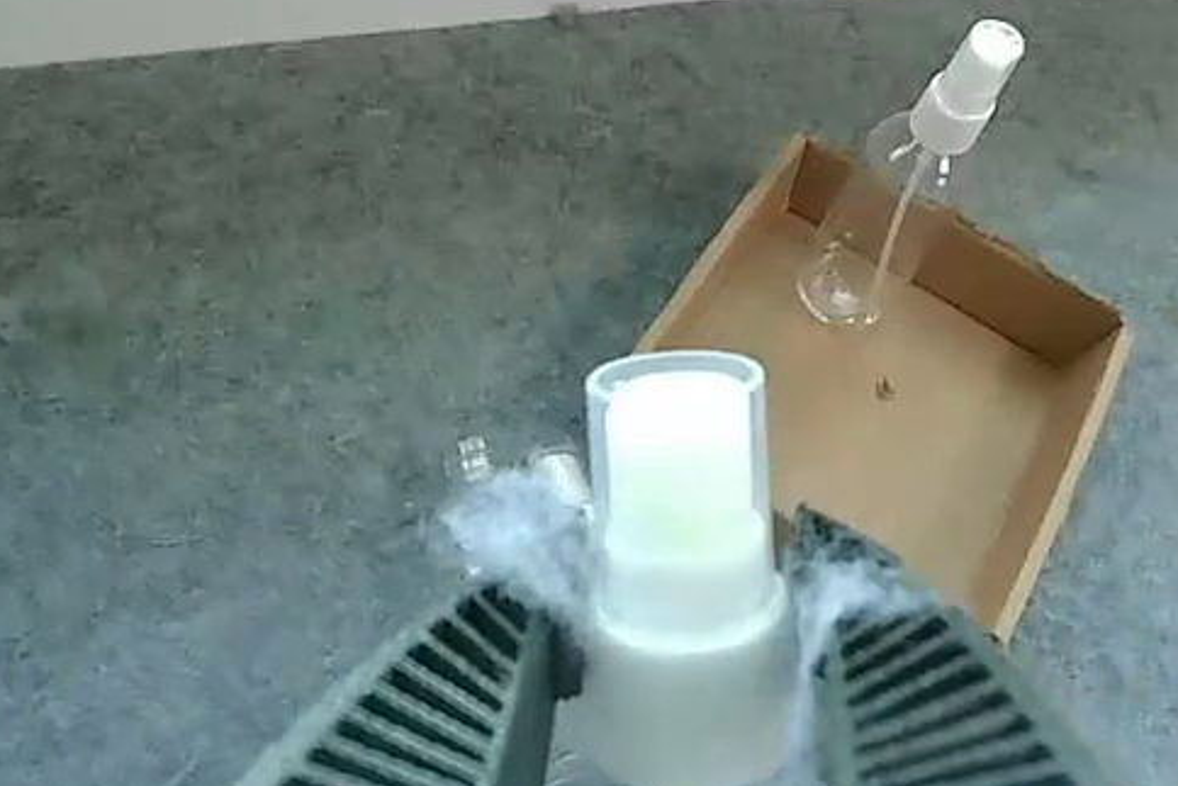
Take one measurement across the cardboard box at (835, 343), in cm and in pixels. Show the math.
Real size ≈ 16.3 cm
Edge pixels: (697, 264), (1076, 482)
Apparent size = √((1076 - 697)² + (482 - 264)²) = 437 px
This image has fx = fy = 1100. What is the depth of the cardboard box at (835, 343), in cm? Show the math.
Depth = focal length · real size / apparent size = 1100 · 16.3 / 437 = 41.0 cm
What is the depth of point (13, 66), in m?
0.433
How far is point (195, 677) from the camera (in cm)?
33.8
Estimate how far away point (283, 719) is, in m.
0.337
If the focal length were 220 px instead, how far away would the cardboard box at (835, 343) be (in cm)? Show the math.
Depth = focal length · real size / apparent size = 220 · 16.3 / 437 = 8.2 cm
